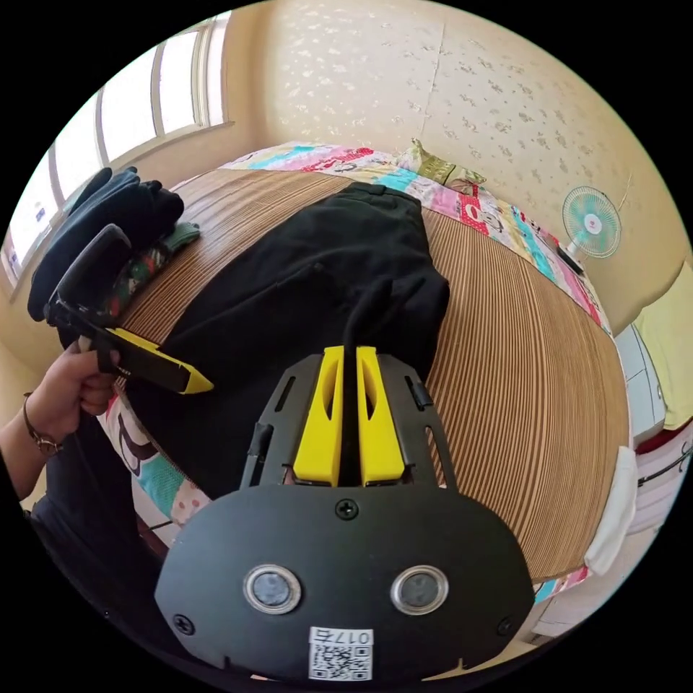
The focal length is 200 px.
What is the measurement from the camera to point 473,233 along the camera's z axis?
0.578 m

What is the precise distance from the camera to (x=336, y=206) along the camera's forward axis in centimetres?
46.4

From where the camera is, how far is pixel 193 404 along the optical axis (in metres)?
0.222

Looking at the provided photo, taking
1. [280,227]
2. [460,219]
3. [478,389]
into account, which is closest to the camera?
[478,389]

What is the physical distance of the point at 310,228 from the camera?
1.344ft

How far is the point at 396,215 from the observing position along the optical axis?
43.9cm

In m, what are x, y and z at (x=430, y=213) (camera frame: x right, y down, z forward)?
(0.309, -0.524, 0.605)

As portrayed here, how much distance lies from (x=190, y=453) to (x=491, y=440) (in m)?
0.442

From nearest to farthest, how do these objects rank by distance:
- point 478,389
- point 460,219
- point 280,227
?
point 478,389 → point 280,227 → point 460,219

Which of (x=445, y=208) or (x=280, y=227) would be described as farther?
(x=445, y=208)

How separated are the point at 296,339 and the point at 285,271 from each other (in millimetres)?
149

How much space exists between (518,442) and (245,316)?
0.509 m

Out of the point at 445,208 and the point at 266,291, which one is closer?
the point at 266,291

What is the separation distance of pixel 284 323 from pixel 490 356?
379 millimetres

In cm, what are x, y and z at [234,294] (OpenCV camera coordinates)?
(-19.4, -10.4, 31.0)

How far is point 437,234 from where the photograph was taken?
523 mm

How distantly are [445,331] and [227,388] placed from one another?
1.217 feet

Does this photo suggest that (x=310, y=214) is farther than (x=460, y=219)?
No

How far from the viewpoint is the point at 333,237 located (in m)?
0.399

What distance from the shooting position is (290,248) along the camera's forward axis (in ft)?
1.241

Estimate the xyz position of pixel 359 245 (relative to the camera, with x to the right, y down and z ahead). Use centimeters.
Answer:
(2.5, -23.1, 39.0)

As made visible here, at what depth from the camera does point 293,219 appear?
17.43 inches

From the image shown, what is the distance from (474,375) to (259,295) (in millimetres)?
389
